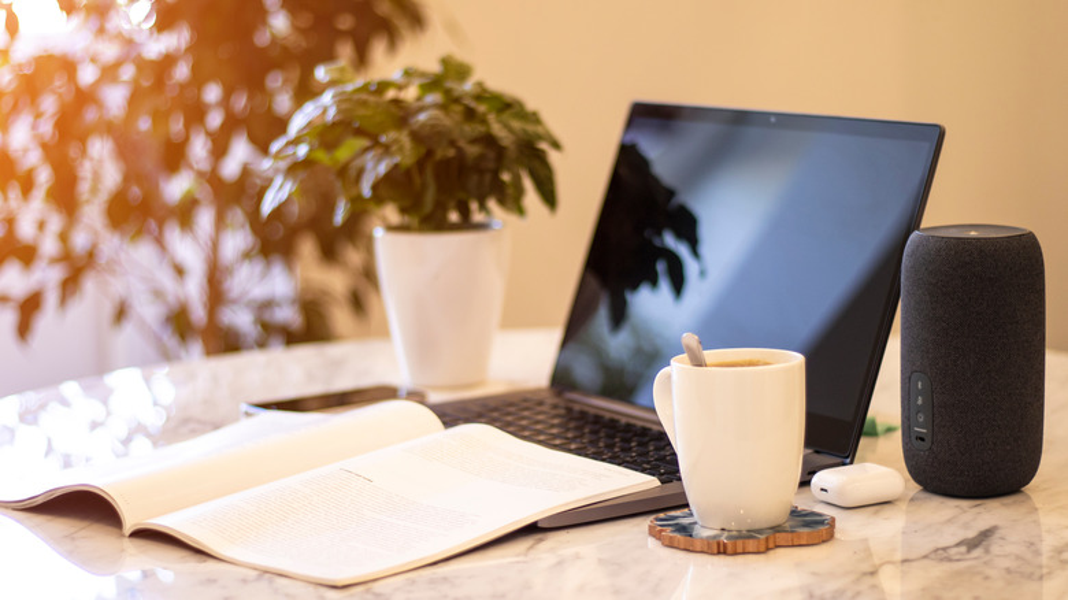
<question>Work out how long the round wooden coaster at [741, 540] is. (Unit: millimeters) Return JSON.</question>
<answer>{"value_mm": 103}</answer>
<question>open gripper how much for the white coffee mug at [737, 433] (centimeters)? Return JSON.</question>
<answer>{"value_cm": 10.3}</answer>
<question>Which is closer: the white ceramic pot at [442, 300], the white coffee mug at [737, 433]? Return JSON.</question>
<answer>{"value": "white coffee mug"}</answer>
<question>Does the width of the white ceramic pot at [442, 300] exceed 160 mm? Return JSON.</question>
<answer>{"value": false}</answer>
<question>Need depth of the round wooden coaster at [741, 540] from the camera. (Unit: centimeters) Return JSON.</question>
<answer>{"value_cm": 91.9}</answer>
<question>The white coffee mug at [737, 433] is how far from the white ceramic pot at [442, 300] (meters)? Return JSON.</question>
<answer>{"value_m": 0.488}</answer>
